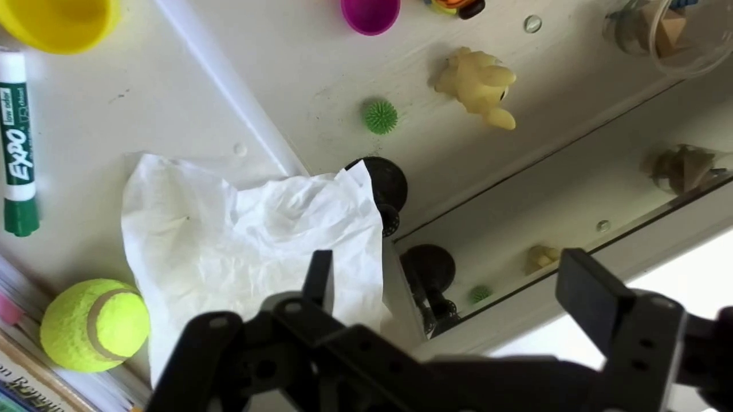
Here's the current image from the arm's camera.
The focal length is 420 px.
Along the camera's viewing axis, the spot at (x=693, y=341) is 11.2cm out.
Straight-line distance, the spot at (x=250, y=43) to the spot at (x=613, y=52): 42.1cm.
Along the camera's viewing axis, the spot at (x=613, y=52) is 49.9cm out.
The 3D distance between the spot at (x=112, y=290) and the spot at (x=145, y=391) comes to 11.9cm.
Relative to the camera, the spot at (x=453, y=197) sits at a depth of 56.8cm.
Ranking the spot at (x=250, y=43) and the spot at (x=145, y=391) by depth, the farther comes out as the spot at (x=250, y=43).
